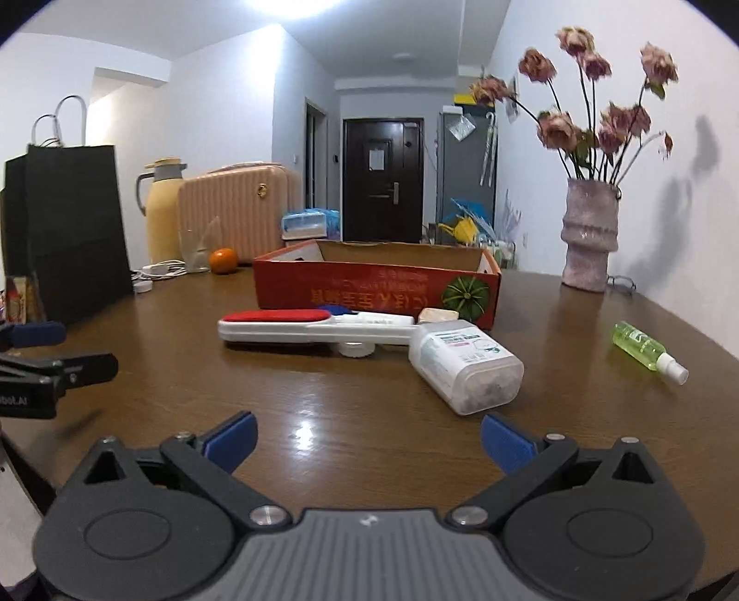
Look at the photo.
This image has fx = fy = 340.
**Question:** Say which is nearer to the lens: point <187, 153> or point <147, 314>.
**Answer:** Point <147, 314>.

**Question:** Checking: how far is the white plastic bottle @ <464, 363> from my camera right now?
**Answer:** 24 centimetres.

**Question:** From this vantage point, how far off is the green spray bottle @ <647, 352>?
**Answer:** 30 centimetres.

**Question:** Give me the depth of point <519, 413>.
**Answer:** 25 centimetres.

